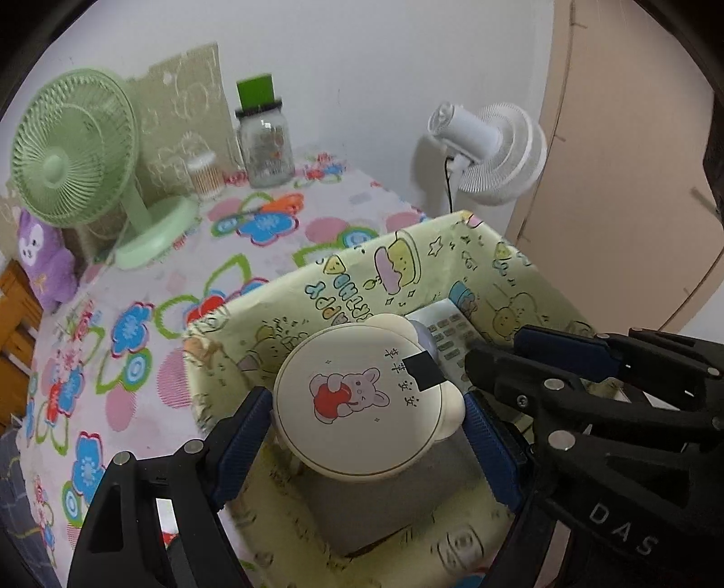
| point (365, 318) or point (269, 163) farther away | point (269, 163) |
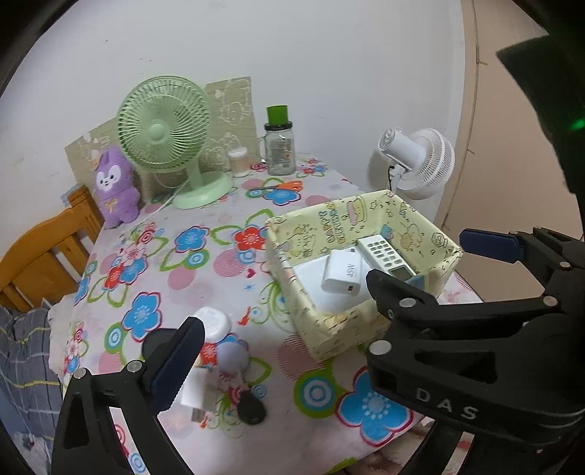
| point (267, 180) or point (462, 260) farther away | point (462, 260) |
